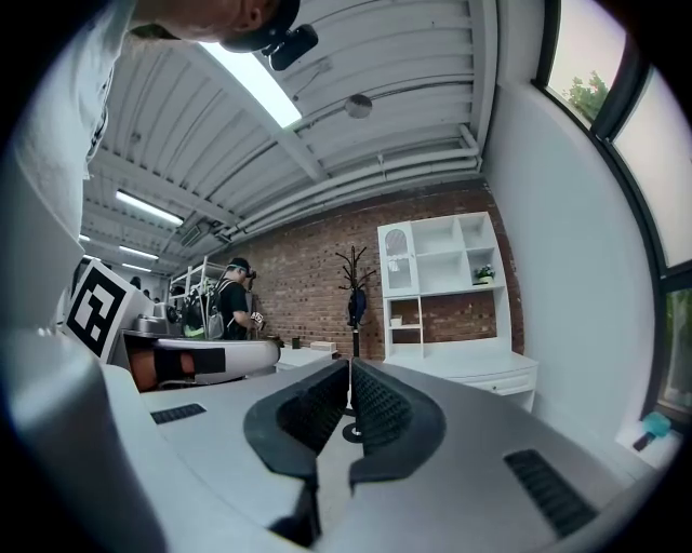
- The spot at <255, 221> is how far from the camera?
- 243.2 centimeters
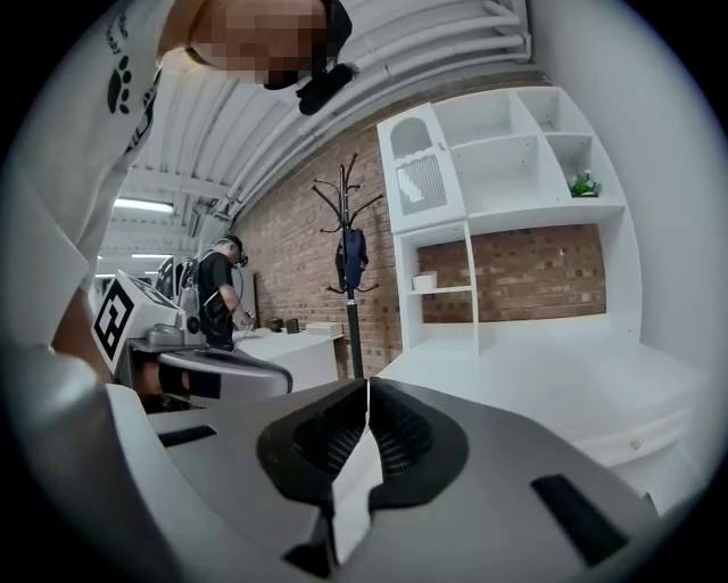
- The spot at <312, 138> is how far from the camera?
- 126.8 centimeters
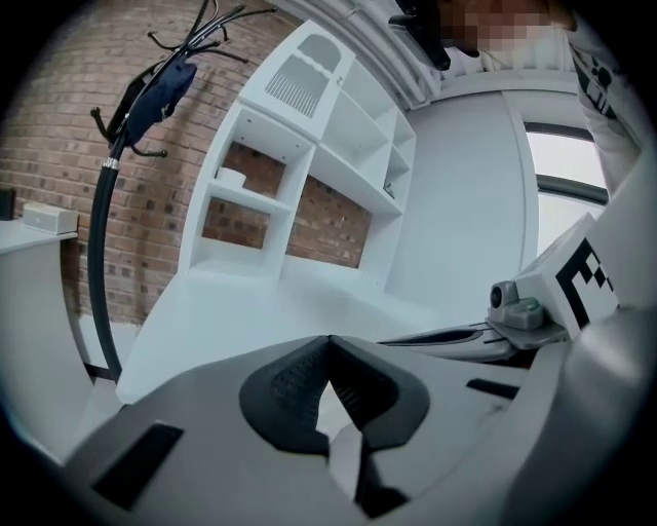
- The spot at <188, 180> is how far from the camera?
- 48.8 centimeters
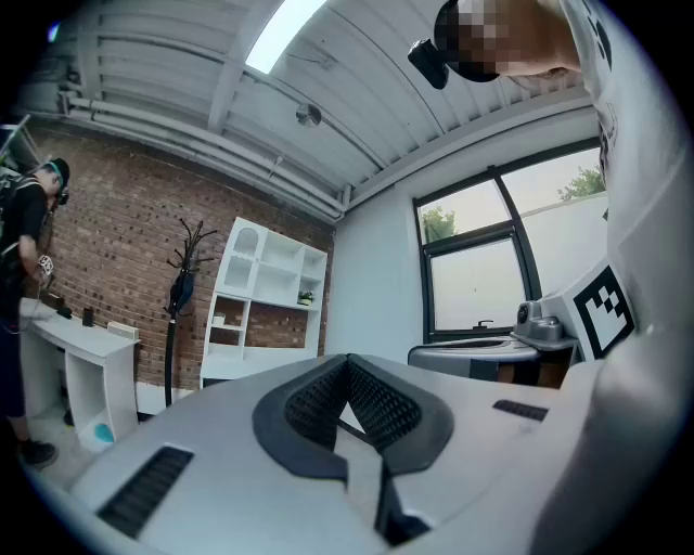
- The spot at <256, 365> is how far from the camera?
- 108.4 centimeters
